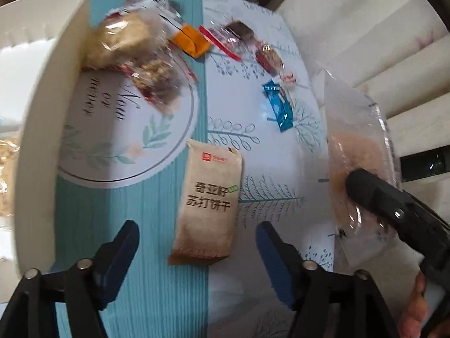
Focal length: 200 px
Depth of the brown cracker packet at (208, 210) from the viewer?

205 mm

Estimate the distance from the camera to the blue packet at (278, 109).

248 mm

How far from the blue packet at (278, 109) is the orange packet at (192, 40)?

147 mm

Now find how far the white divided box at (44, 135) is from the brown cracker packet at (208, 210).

171 mm

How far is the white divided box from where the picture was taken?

127 mm

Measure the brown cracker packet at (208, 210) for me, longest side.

122 mm

